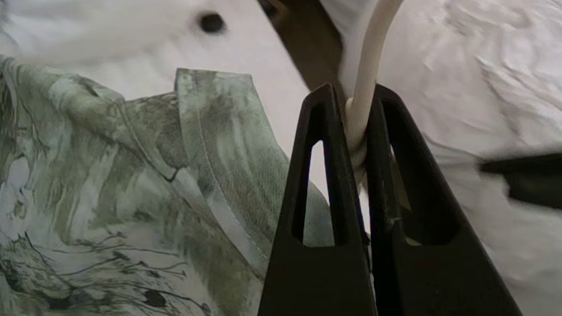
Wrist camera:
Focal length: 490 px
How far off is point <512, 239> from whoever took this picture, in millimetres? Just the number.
1216

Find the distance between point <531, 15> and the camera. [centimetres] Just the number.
145.8

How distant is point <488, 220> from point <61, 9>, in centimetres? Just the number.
110.0

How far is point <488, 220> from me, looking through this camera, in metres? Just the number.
1.260

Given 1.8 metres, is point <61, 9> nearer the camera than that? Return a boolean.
true

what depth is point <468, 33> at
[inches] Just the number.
53.2

